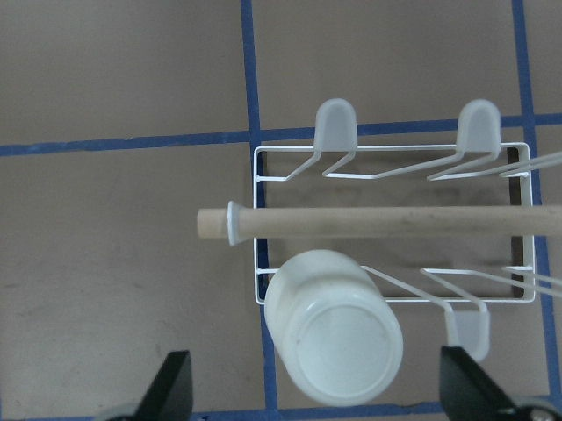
From the viewpoint of this photo, the point at (52, 96) is 35.8 cm away.
The point at (488, 279) has a depth from the camera of 34.1 cm.
Seen from the camera, the point at (301, 139) lies at a depth of 35.0 cm.
The depth of the point at (471, 42) minus the depth of the point at (319, 119) comes out to 15.6 cm.
